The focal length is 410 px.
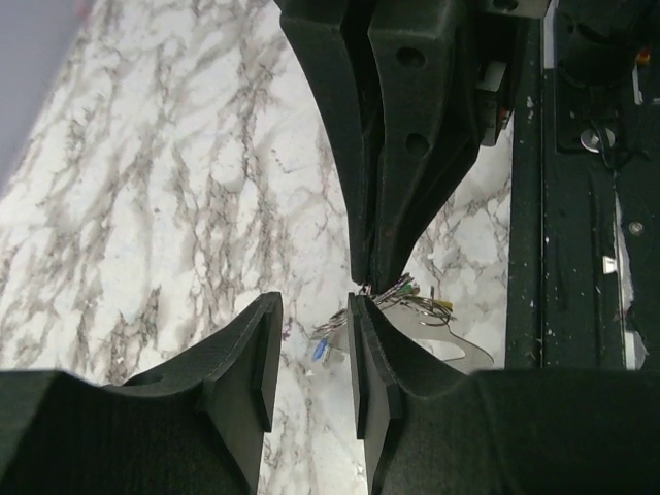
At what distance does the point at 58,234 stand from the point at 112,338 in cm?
19.0

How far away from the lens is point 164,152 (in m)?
0.546

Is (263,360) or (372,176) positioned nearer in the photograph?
(263,360)

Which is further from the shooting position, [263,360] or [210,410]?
[263,360]

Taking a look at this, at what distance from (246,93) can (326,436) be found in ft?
1.438

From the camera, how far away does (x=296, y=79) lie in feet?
1.748

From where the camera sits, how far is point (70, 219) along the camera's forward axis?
545mm

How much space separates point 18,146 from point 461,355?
0.714m

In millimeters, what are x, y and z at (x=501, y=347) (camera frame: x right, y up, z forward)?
(151, -85, 361)

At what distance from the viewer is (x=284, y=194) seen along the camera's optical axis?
47.4cm

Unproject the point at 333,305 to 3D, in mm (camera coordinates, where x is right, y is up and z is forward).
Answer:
(0, -54, 411)

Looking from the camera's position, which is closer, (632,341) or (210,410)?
(210,410)

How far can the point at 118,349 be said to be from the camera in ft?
1.494

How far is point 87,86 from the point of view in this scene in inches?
25.25

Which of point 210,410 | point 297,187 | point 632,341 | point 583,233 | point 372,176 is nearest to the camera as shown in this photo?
point 210,410

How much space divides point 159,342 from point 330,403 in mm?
205

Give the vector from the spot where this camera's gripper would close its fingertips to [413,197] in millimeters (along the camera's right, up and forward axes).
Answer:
(36, 39, 2)

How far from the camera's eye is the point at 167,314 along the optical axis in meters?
0.455

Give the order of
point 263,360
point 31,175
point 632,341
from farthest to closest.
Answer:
1. point 31,175
2. point 632,341
3. point 263,360

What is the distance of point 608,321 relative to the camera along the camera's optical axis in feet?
1.140

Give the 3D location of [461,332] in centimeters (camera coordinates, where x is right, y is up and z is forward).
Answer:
(11.8, -7.4, 37.3)

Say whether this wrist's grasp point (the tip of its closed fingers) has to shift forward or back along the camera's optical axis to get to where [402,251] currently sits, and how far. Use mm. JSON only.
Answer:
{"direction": "forward", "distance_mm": 29}

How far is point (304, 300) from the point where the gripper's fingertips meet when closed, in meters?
0.274

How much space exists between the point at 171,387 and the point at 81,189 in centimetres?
60.2

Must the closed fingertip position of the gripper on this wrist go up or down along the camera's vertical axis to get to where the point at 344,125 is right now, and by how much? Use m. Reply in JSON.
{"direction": "up", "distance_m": 0.063}

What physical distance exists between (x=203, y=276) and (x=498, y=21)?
40.2 centimetres

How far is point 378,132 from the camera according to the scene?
0.144m
